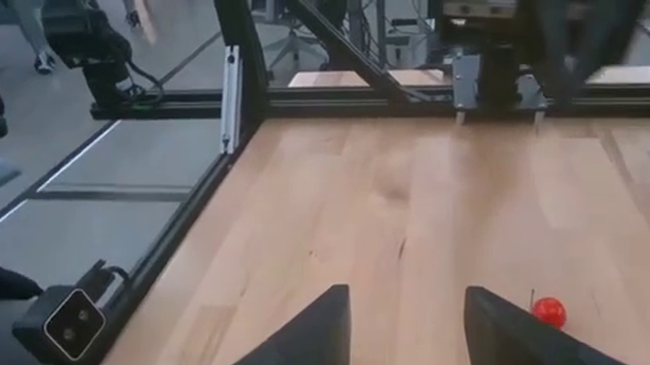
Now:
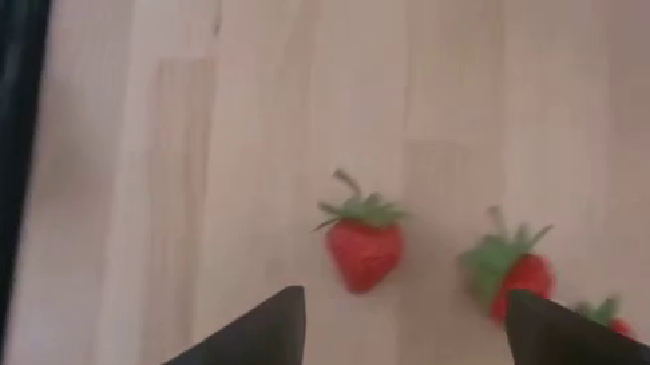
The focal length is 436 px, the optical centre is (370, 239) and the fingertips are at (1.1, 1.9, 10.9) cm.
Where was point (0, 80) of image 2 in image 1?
[114, 307]
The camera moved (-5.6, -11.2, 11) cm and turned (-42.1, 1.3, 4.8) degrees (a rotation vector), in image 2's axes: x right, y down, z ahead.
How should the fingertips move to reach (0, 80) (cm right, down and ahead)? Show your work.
In image 1: (114, 307)
Lens distortion: small
Corrected for the turn = (114, 307) rotated by (42.1, -1.3, -4.8) degrees = (50, -19)
Shift in y = -19 − 80 = -99 px
Pixels from centre = -19 − 239 = -258 px
Depth = (focal length × move down − pixels from centre × move ahead) ÷ shift = (436 × (-11.2) − (-258) × 11) ÷ (-99) = (-4883.2 − (-2838)) ÷ (-99) = -2045.2 ÷ (-99) = 20.7 cm
Right of the camera ≈ -17.8 cm
Down from the camera ≈ -7.6 cm
From the fingertips = (right, down, depth) − fingertips = (-17.8, -7.6, 20.7) − (1.1, 1.9, 10.9) = (-18.9, -9.5, 9.8) cm
Between the fingers? no
